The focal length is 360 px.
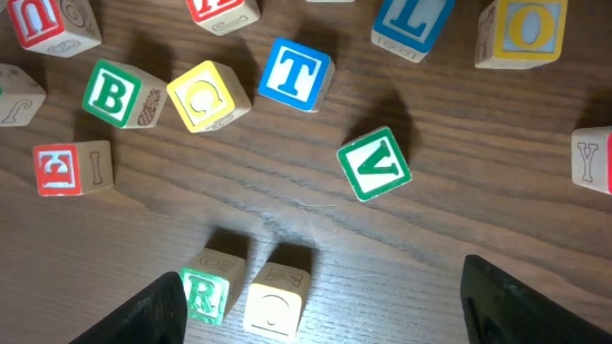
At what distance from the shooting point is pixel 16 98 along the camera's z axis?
221 millimetres

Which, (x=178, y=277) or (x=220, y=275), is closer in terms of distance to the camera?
(x=178, y=277)

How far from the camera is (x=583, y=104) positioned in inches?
7.40

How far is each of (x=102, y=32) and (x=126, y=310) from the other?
0.214 metres

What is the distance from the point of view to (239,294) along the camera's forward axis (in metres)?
0.232

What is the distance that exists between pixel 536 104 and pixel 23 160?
32.7 centimetres

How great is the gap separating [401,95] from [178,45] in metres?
0.138

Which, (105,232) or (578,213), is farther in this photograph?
(105,232)

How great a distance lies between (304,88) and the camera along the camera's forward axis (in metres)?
0.182

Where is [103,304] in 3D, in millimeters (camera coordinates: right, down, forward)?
(-142, 93, 257)

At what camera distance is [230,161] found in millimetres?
226

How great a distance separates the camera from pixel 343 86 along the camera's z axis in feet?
0.681

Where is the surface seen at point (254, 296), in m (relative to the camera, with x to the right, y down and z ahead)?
(-0.028, 0.069, 0.203)

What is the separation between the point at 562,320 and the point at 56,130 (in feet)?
0.932

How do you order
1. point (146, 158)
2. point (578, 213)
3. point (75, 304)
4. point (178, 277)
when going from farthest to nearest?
point (75, 304) > point (146, 158) > point (578, 213) > point (178, 277)

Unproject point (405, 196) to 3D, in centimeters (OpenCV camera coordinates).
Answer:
(5.8, 1.4, 21.1)

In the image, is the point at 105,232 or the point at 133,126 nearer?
the point at 133,126

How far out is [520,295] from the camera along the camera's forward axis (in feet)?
0.232

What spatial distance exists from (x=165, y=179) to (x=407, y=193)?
0.499ft

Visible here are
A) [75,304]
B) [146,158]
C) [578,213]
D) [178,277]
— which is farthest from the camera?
[75,304]

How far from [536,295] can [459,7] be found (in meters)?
0.170

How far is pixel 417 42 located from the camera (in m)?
0.170

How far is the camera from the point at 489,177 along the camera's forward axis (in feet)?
0.662
